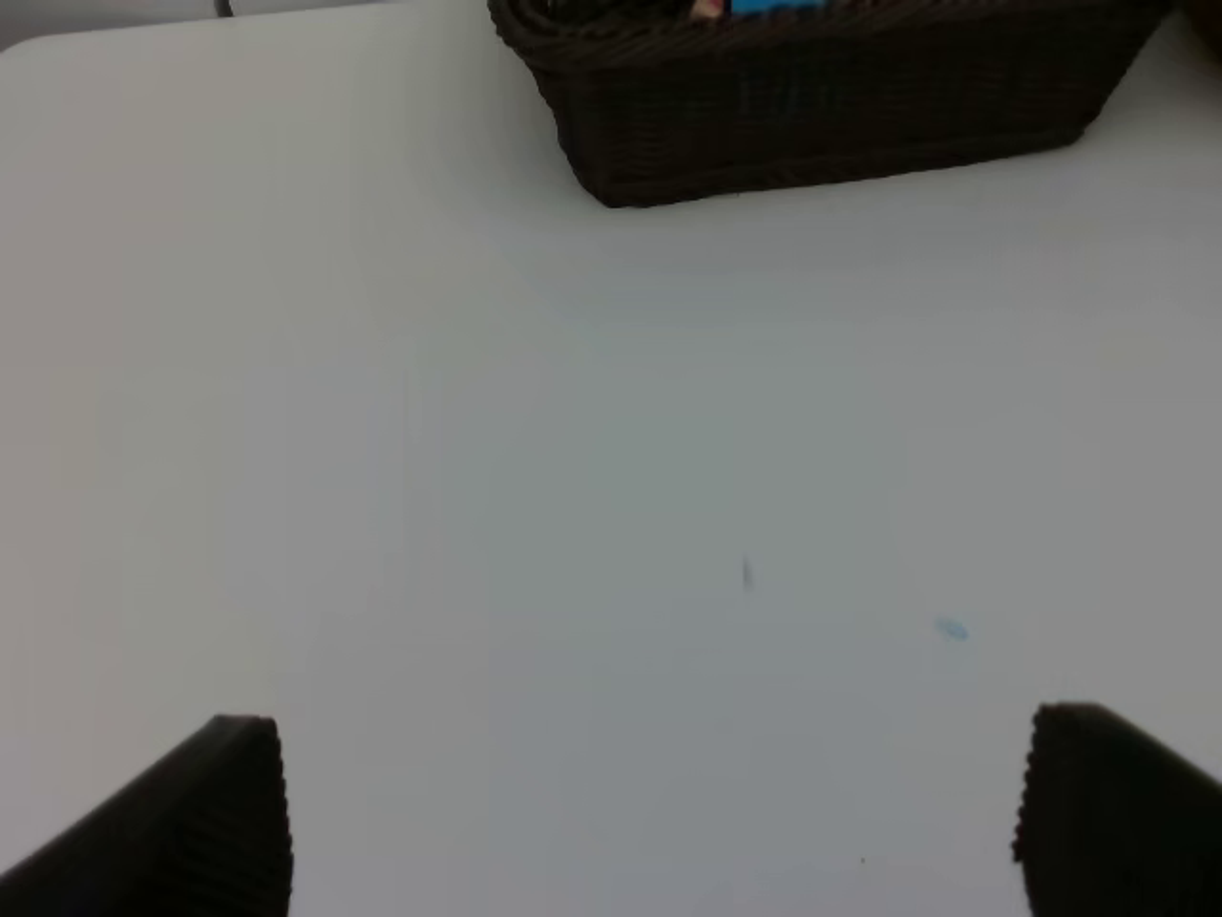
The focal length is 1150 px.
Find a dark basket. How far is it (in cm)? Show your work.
Location: (841, 115)
Edge pixels: (547, 104), (1104, 104)
Size in the image = 1104 − 547 = 557 px
Real size ≈ 22.9 cm
Distance = focal length × real size / size in the image = 1150 × 22.9 / 557 = 47.3 cm
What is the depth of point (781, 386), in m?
0.433
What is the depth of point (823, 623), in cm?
37.0
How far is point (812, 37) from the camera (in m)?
0.416
